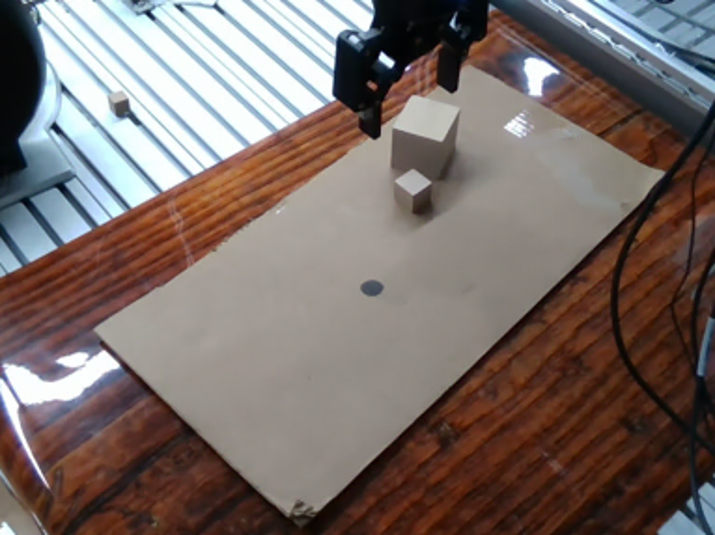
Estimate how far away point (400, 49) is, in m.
0.67
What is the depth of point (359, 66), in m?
0.65
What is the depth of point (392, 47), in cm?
66.1
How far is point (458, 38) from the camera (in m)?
0.70
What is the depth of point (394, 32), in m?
0.65
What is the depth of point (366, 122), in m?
0.70
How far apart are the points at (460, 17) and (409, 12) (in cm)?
11.2
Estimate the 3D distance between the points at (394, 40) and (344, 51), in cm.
4.0
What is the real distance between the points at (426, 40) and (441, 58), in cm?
6.5
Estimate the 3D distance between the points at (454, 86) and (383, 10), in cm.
13.5
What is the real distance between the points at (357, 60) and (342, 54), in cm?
1.8
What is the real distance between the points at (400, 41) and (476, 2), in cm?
8.3
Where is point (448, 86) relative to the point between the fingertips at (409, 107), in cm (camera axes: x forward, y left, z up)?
1.3, -3.5, 2.1
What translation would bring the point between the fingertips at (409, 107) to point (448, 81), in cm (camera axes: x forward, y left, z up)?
0.9, -3.4, 2.5
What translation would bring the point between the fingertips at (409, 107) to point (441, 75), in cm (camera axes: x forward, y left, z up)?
1.3, -2.8, 3.0
